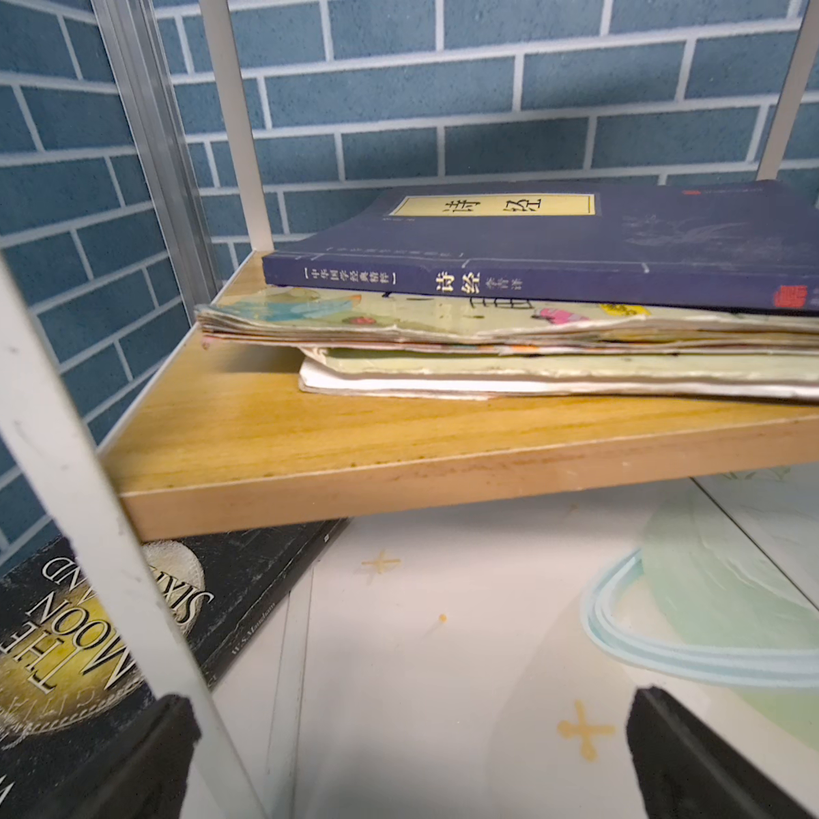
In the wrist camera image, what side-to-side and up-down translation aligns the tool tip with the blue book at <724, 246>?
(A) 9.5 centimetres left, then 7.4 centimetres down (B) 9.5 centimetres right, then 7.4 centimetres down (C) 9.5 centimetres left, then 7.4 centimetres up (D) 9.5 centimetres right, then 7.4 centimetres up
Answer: (D)
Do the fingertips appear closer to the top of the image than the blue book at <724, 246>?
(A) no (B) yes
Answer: (A)
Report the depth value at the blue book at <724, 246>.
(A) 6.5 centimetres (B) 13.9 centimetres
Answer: (B)
